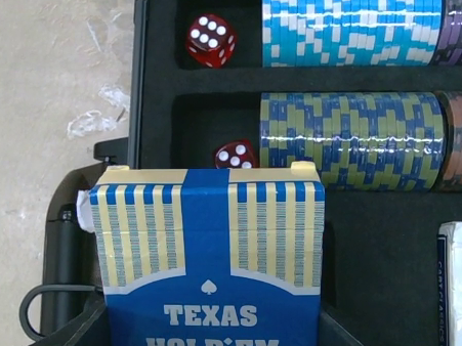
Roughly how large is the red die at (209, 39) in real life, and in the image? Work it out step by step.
True size ≈ 2.2 cm
Opposite edges: (189, 28), (232, 53)
Apparent size = √((232 − 189)² + (53 − 28)²) = 50 px
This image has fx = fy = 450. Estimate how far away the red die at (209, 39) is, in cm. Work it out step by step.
Depth = focal length × true size / apparent size = 450 × 2.2 / 50 = 19.8 cm
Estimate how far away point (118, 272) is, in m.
0.121
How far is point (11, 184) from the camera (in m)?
0.248
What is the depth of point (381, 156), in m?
0.163
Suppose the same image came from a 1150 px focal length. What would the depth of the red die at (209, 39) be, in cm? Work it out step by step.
Depth = focal length × true size / apparent size = 1150 × 2.2 / 50 = 50.6 cm
